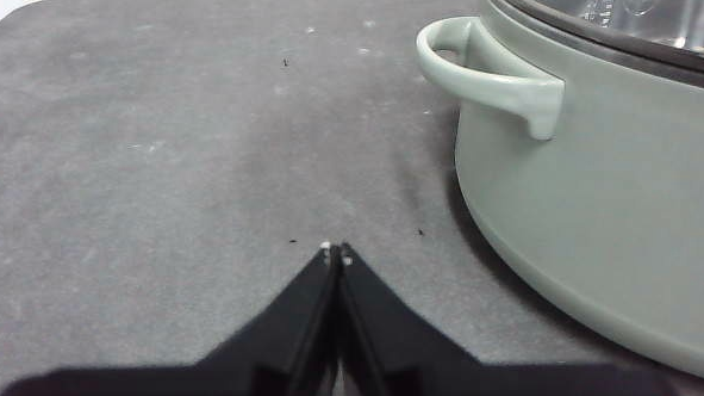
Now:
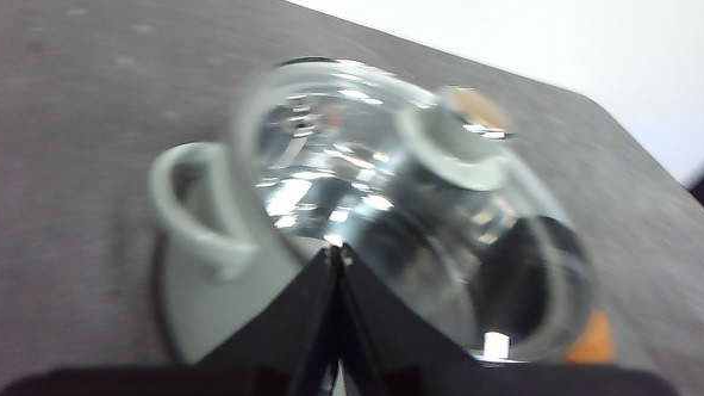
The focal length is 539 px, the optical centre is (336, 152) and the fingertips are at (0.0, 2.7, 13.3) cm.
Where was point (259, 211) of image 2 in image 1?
[544, 30]
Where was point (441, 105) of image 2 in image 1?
out of view
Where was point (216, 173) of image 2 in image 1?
[477, 35]
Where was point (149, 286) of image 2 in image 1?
[454, 222]
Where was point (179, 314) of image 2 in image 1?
[494, 223]
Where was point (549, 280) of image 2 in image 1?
out of view
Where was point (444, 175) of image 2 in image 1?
out of view
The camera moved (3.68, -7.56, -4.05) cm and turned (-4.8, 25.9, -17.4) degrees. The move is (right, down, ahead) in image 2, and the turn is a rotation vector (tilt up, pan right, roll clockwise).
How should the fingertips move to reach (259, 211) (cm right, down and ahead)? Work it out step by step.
Match in image 1: (544, 30)
Lens distortion: small
Corrected for the turn = (544, 30) rotated by (4.8, -25.9, 17.4) degrees = (327, 22)
Disparity in y = 22 - 211 = -189 px
Pixels from centre = 22 - 152 = -130 px
Depth = (focal length * move down - pixels from centre * move ahead) / disparity = (539 * (-7.56) - (-130) * (-4.05)) / (-189) = (-4074.84 - 526.5) / (-189) = -4601.34 / (-189) = 24.3 cm
Right of the camera = (x - centre x) * depth / focal length = (259 - 336) * 24.3 / 539 = -3.5 cm
Down from the camera = (y - centre y) * depth / focal length = (211 - 152) * 24.3 / 539 = 2.7 cm
Offset = (right, down, depth) - fingertips = (-3.5, 2.7, 24.3) - (0.0, 2.7, 13.3) = (-3.5, 0.0, 11.0) cm
Would closing now pinch that exact spot? no
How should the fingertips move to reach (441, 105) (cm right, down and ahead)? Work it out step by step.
Match in image 1: out of view, so can't triangulate
Depth by eye ≈ 30.0 cm
Right of the camera = (x - centre x) * depth / focal length = (441 - 336) * 30.0 / 539 = 5.8 cm
Down from the camera = (y - centre y) * depth / focal length = (105 - 152) * 30.0 / 539 = -2.6 cm
Offset = (right, down, depth) - fingertips = (5.8, -2.6, 30.0) - (0.0, 2.7, 13.3) = (5.8, -5.3, 16.7) cm
Would closing now pinch that exact spot? no
